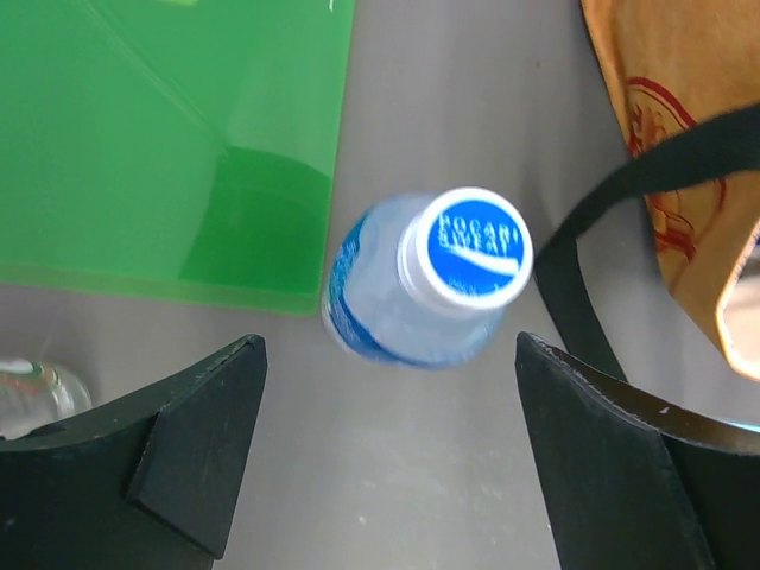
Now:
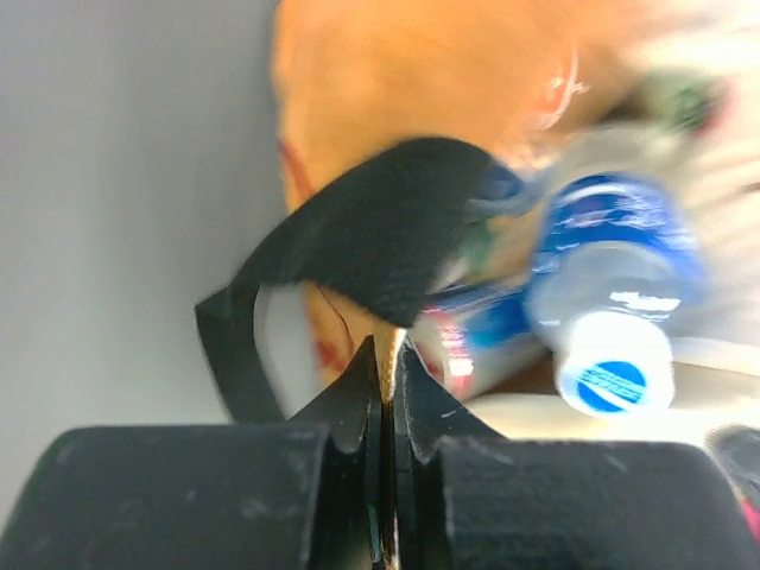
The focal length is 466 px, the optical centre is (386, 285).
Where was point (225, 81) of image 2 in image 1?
[539, 21]
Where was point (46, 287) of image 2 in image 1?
[422, 181]
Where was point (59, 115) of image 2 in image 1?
[428, 54]
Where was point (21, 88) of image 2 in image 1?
[406, 37]
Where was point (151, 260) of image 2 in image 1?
[492, 164]
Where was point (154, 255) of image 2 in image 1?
[494, 160]
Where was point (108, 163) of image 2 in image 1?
[460, 88]
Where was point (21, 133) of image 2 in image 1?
[406, 68]
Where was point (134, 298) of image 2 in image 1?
hidden
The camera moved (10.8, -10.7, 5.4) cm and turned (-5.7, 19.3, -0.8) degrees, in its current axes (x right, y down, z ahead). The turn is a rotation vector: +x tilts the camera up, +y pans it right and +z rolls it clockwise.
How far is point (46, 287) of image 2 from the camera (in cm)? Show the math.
In image 1: (422, 181)
Lens distortion: small
With the camera's turn undone = (422, 181) rotated by (5.7, -19.3, 0.8) degrees = (263, 126)
Parallax in x = 263 - 46 = 217 px
Pixels from centre = 263 - 386 = -123 px
Depth = (focal length × move right - pixels from centre × move ahead) / parallax = (466 × 10.8 - (-123) × 5.4) / 217 = (5032.8 - (-664.2)) / 217 = 5697 / 217 = 26.3 cm
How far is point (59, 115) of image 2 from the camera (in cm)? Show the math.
In image 1: (428, 54)
Lens distortion: small
With the camera's turn undone = (428, 54) rotated by (5.7, -19.3, 0.8) degrees = (270, -15)
Parallax in x = 270 - 59 = 211 px
Pixels from centre = 270 - 386 = -116 px
Depth = (focal length × move right - pixels from centre × move ahead) / parallax = (466 × 10.8 - (-116) × 5.4) / 211 = (5032.8 - (-626.4)) / 211 = 5659.2 / 211 = 26.8 cm
